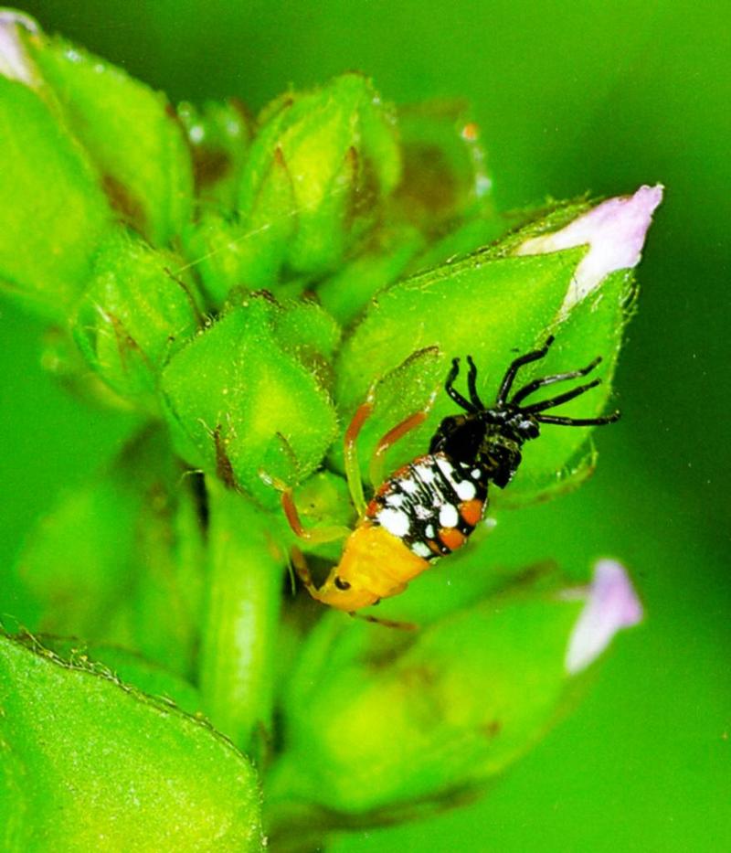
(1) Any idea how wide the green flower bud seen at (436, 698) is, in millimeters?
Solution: I'd put it at 5 mm.
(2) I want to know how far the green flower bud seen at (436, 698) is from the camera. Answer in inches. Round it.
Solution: The camera is 2 in from the green flower bud seen at (436, 698).
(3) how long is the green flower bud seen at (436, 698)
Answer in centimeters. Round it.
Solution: I make the green flower bud seen at (436, 698) about 1 cm.
